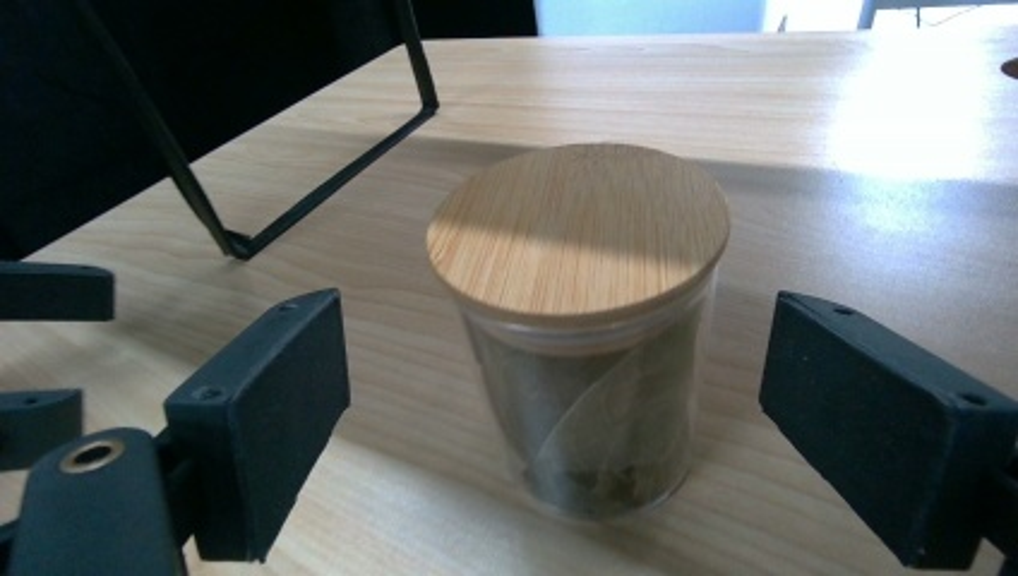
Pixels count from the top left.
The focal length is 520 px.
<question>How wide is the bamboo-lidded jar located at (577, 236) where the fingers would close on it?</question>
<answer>Maybe 5.6 cm.</answer>
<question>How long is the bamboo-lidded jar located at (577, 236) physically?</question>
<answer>Best guess, 10.1 cm.</answer>
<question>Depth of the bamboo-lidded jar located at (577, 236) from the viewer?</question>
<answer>It's 11.2 cm away.</answer>
